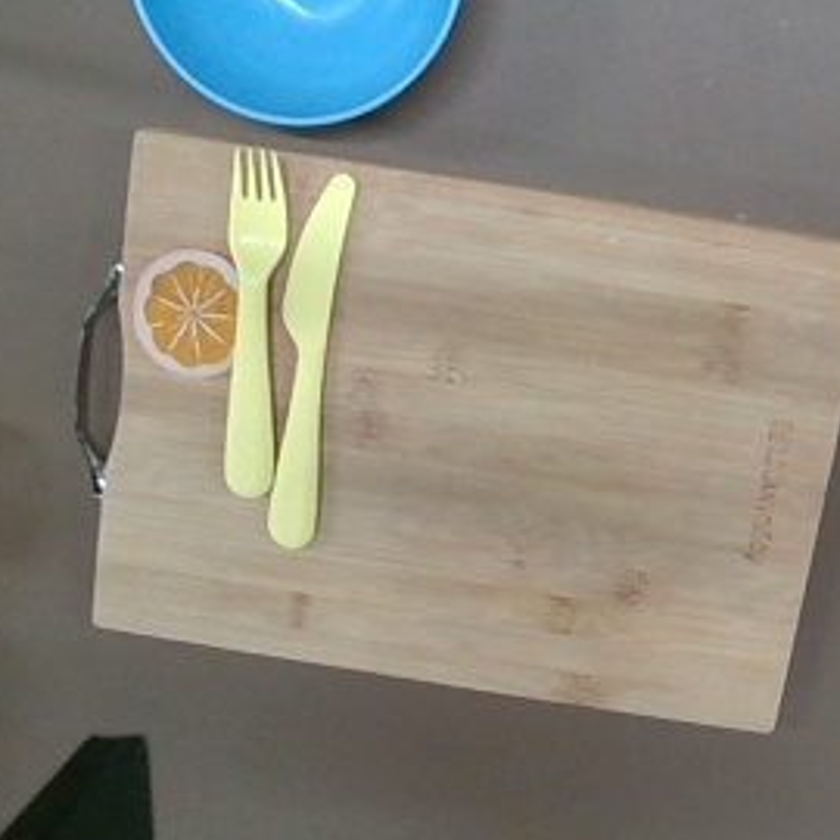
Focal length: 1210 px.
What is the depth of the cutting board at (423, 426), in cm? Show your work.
Actual size ≈ 32.3 cm
Edges: (123, 377), (823, 492)
Size in pixels = √((823 - 123)² + (492 - 377)²) = 709 px
Distance from the camera = focal length · actual size / size in pixels = 1210 · 32.3 / 709 = 55.1 cm
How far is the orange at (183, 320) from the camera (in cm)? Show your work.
Actual size ≈ 5.6 cm
Edges: (183, 250), (183, 374)
Size in pixels = 374 - 250 = 124 px
Distance from the camera = focal length · actual size / size in pixels = 1210 · 5.6 / 124 = 54.6 cm
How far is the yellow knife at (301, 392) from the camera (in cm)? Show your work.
Actual size ≈ 16.6 cm
Edges: (284, 545), (325, 186)
Size in pixels = √((325 - 284)² + (545 - 186)²) = 361 px
Distance from the camera = focal length · actual size / size in pixels = 1210 · 16.6 / 361 = 55.6 cm
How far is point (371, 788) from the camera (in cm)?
59.7
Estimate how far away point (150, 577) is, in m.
0.566
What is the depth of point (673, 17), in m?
0.526
